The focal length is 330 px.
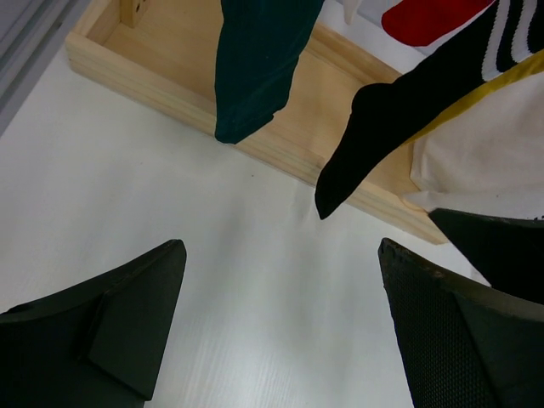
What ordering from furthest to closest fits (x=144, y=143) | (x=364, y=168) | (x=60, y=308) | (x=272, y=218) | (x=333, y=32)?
1. (x=333, y=32)
2. (x=272, y=218)
3. (x=144, y=143)
4. (x=364, y=168)
5. (x=60, y=308)

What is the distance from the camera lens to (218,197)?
1.362ft

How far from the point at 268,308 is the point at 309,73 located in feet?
1.189

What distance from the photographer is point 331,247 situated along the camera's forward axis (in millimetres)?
458

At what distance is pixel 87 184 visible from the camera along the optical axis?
1.185 ft

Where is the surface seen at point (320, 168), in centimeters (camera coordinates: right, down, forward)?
(5.7, -4.6, 42.8)

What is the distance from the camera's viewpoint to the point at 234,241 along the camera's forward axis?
1.334 feet

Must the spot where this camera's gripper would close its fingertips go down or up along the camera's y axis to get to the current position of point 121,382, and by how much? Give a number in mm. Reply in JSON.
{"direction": "down", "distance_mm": 31}

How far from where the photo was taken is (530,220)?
0.848ft

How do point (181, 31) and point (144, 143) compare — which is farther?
point (181, 31)

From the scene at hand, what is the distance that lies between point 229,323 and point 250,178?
0.594 feet

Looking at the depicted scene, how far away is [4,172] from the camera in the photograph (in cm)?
33.4

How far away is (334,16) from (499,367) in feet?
2.151

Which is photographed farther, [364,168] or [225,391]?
[225,391]

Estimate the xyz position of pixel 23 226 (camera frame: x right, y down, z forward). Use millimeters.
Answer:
(-252, 22, 327)

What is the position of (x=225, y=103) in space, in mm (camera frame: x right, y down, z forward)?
(-40, -79, 259)

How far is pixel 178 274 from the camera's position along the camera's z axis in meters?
0.142

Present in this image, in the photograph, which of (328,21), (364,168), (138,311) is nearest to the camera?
(138,311)

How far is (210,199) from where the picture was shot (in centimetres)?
41.0

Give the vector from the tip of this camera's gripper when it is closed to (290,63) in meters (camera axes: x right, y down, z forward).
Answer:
(0.009, -0.124, 0.098)

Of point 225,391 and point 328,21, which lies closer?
point 225,391

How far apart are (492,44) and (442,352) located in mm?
183

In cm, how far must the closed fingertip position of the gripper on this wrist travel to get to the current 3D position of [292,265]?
28.5

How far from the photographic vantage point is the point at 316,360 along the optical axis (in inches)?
15.91

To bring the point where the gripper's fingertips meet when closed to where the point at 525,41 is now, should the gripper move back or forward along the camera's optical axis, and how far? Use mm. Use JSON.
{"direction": "forward", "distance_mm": 24}

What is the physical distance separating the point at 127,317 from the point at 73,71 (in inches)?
15.78

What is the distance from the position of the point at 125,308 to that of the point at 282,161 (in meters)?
0.356
